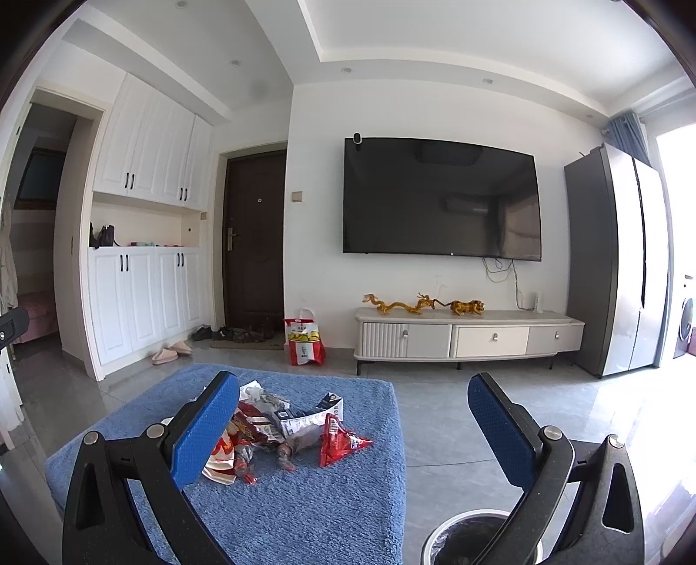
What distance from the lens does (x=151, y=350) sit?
1.813 m

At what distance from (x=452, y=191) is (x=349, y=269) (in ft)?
3.173

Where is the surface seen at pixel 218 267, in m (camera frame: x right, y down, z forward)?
(-1.497, -0.319, 2.691)

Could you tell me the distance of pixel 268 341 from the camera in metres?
2.426

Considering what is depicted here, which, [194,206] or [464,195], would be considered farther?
[194,206]

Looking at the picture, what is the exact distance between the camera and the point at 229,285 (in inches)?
110.64

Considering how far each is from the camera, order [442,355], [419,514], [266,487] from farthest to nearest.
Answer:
1. [442,355]
2. [419,514]
3. [266,487]

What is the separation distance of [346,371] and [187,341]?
1663 millimetres

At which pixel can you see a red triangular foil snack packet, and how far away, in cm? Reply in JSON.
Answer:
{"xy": [338, 441], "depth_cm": 36.6}

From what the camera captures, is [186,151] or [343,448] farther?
[186,151]

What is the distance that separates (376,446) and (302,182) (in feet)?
6.512

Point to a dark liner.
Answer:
[461, 539]

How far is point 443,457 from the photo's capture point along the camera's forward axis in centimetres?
90.8

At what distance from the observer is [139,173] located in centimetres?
151.5

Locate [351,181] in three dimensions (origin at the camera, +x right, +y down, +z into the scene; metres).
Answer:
(-0.014, -0.842, 1.836)

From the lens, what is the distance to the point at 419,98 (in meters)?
1.737

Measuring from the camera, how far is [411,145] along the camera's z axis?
5.742 feet

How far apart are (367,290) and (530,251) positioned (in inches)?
52.33

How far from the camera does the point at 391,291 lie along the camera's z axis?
1.953 m
